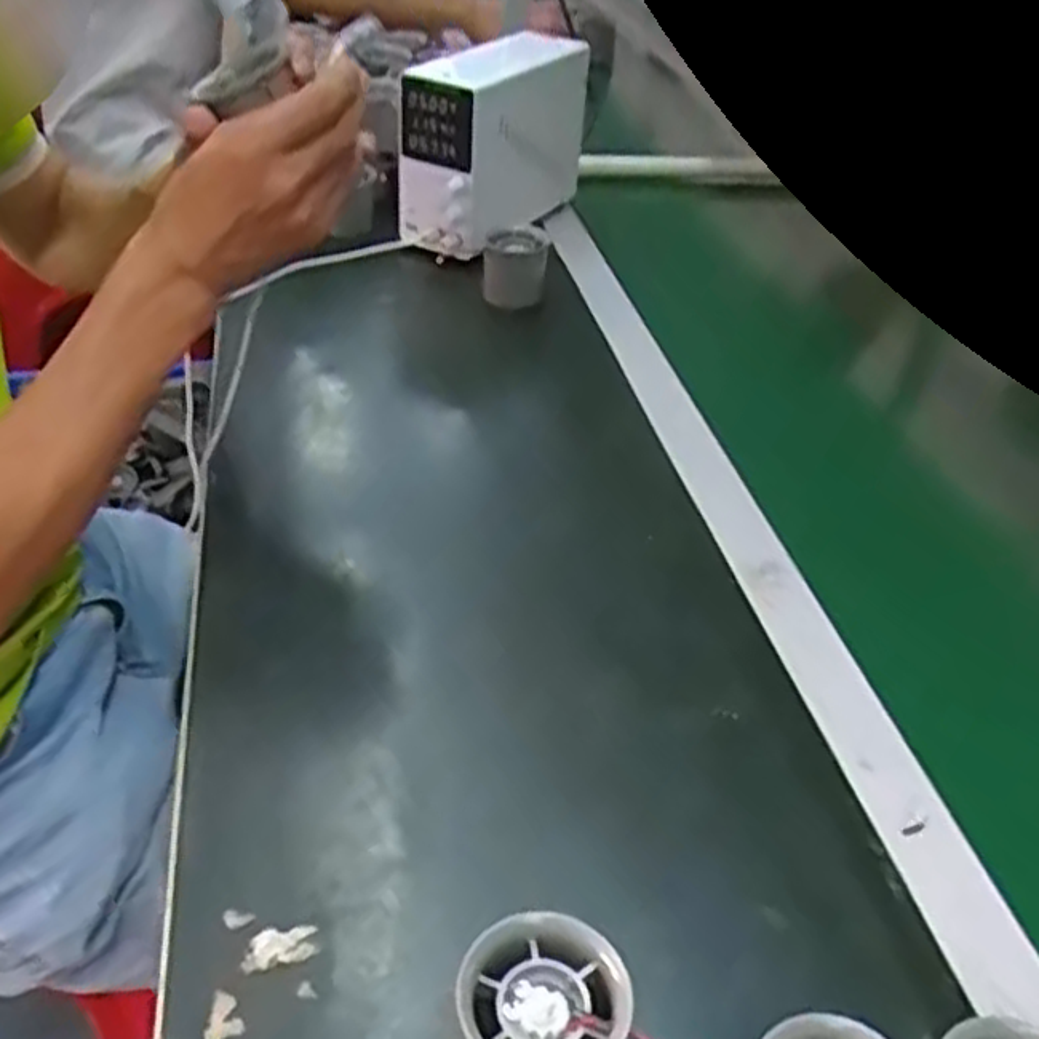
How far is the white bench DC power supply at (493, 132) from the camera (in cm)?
90.6
